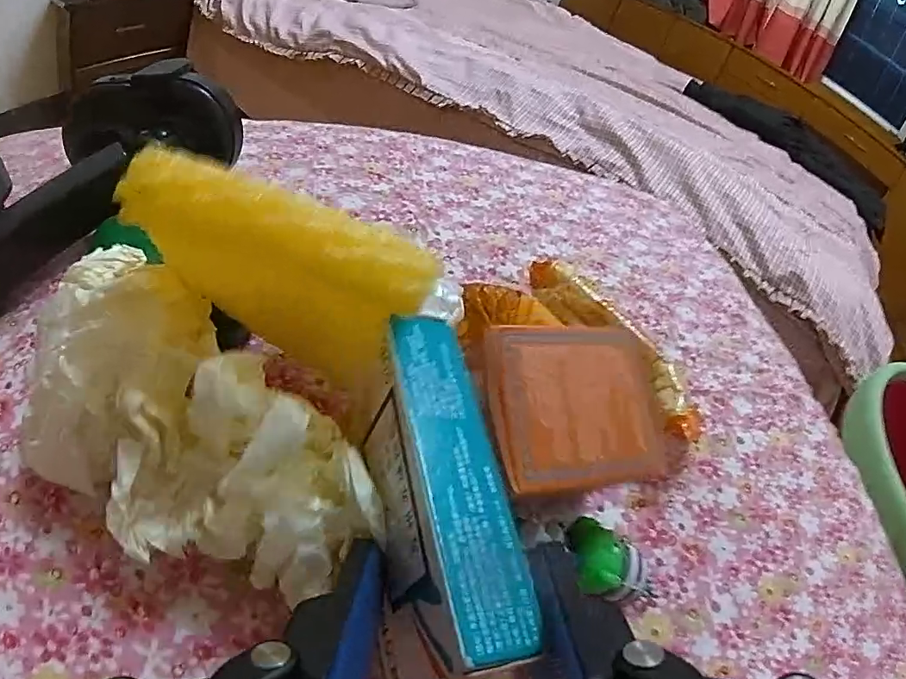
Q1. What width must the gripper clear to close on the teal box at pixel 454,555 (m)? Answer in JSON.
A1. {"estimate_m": 0.025}

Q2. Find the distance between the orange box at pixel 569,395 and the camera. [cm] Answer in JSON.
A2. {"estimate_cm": 13.6}

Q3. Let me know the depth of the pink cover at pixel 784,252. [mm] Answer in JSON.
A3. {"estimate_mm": 610}

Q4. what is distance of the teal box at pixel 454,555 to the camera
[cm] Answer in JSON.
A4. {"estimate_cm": 9.2}

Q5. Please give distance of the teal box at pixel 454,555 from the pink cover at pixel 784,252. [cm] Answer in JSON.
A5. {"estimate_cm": 72.7}

